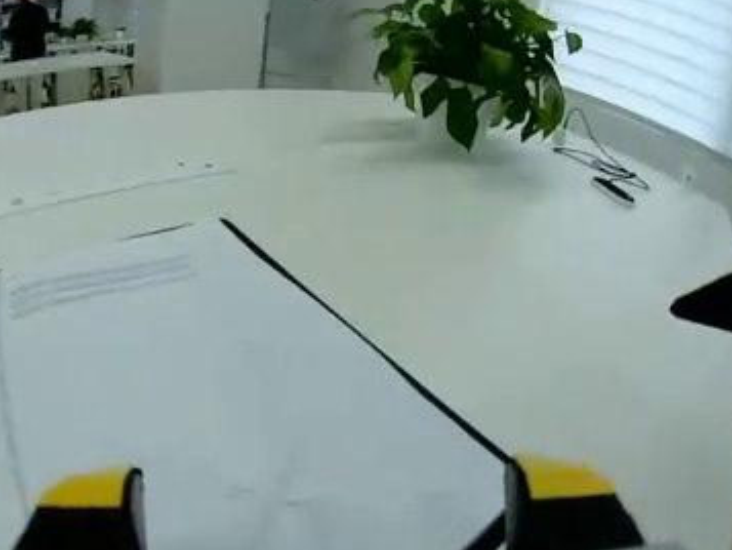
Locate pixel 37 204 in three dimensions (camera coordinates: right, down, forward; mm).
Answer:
(-320, -70, 330)

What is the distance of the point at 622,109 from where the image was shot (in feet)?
5.943

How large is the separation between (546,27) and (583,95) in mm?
1639

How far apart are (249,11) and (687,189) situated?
8.830 feet

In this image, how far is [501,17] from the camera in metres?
0.639

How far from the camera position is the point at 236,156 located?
0.520 meters

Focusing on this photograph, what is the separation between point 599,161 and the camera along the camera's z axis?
1.072 m

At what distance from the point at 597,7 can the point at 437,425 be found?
95.19 inches

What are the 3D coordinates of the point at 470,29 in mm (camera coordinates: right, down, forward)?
(186, -411, 631)

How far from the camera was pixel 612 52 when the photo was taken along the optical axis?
1744 millimetres

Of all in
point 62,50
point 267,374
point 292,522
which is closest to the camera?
point 292,522

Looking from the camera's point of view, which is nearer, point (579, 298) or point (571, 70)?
point (579, 298)

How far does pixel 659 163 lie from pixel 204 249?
7.336 ft

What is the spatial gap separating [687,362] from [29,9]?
15.649 ft

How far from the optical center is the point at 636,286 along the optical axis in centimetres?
40.4

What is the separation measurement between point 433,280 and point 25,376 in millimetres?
284

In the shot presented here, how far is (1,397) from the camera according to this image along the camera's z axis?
0.146 metres

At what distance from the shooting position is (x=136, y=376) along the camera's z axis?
0.182 m

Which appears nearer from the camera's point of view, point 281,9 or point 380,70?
point 380,70

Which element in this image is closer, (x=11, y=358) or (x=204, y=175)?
(x=11, y=358)

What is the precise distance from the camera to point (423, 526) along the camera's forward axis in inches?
5.73

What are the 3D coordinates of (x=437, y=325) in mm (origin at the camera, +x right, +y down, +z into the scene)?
(48, 33, 284)

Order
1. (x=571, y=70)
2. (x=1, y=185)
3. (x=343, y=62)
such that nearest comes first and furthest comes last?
(x=1, y=185) < (x=571, y=70) < (x=343, y=62)
